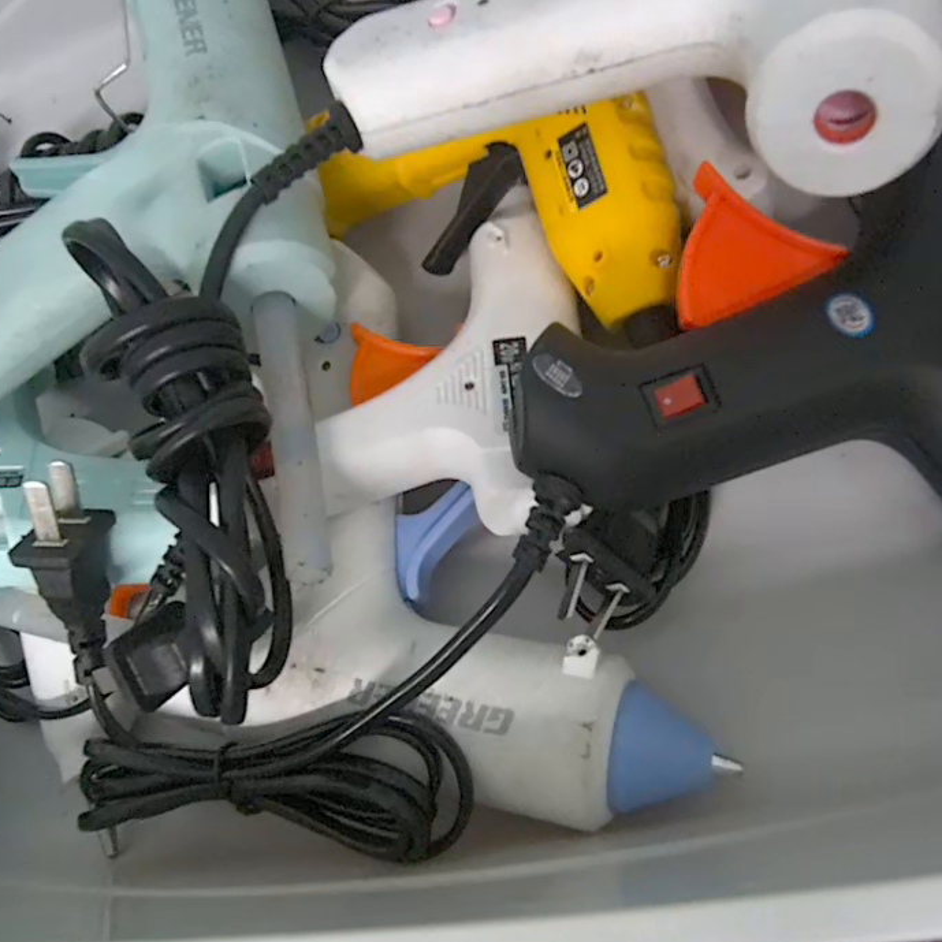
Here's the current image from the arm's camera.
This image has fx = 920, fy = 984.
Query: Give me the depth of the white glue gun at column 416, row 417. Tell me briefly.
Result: Maybe 9.6 in.
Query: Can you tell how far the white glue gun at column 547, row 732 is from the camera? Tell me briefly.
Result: I'd estimate 8.8 in.
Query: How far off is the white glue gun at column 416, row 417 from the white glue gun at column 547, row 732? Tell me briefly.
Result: Just about 3.3 in.
